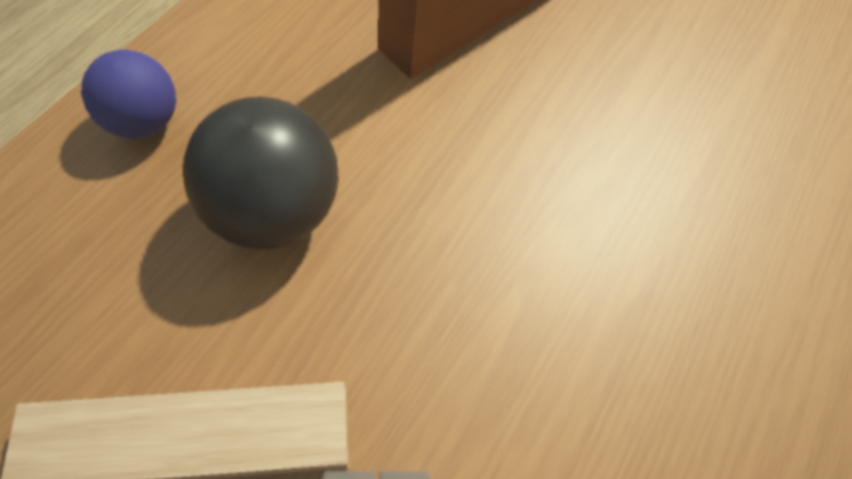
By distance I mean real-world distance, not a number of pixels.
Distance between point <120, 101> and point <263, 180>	10 centimetres
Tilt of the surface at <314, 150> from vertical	41 deg
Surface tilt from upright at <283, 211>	26 deg
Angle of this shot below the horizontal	63 deg
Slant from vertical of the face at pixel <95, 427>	90 deg
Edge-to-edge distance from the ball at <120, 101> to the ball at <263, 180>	4 centimetres
